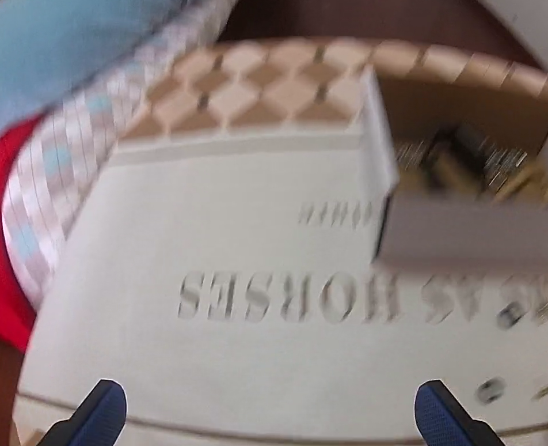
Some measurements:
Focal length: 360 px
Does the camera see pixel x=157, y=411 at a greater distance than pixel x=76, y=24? no
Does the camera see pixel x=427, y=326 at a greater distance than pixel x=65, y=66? no
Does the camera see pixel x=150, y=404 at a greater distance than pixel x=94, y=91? no
